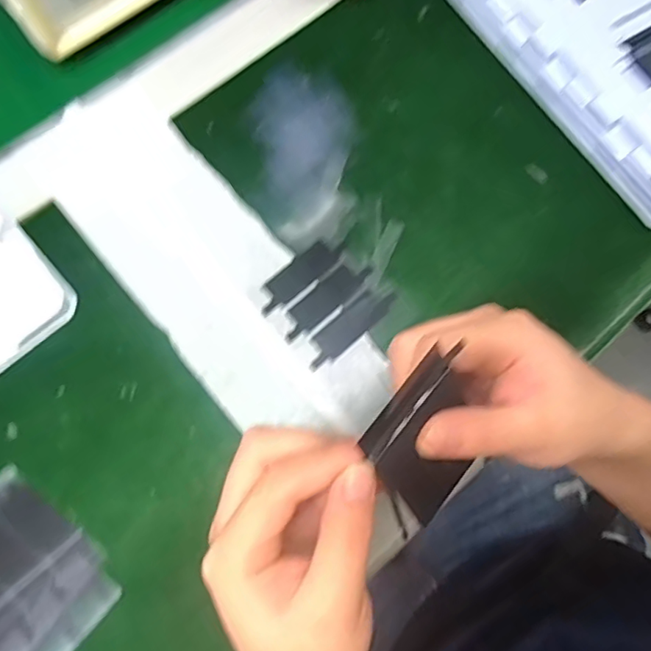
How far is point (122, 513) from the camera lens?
0.30 metres

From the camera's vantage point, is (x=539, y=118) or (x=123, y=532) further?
(x=539, y=118)

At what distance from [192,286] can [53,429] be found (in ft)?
0.37

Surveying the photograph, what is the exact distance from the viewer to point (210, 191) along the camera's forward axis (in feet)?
1.19

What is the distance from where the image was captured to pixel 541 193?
0.36m

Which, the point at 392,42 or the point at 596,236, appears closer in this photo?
the point at 596,236

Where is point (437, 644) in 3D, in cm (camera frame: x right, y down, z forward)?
(7.8, 22.1, 38.5)

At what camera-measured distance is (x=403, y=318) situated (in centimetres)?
34.0

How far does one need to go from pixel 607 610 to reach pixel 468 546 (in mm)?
204

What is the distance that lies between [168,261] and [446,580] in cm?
35.1

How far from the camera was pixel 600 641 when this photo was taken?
283mm

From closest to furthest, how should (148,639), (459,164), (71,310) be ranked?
1. (148,639)
2. (71,310)
3. (459,164)

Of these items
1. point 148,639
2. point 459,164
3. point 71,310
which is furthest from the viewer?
point 459,164

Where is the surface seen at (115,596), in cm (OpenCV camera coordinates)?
(-11.0, 14.2, 29.4)

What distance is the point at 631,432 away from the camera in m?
0.25

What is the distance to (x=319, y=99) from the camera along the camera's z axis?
0.38m

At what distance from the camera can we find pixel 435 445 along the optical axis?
0.21 meters

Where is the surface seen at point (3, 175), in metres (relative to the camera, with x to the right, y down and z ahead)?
(-0.206, -0.096, 0.358)

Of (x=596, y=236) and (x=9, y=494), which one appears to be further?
(x=596, y=236)

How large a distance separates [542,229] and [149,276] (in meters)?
0.25

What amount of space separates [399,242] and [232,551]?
0.22 meters

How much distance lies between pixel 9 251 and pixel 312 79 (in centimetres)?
22.7

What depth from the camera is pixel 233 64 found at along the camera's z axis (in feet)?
1.26
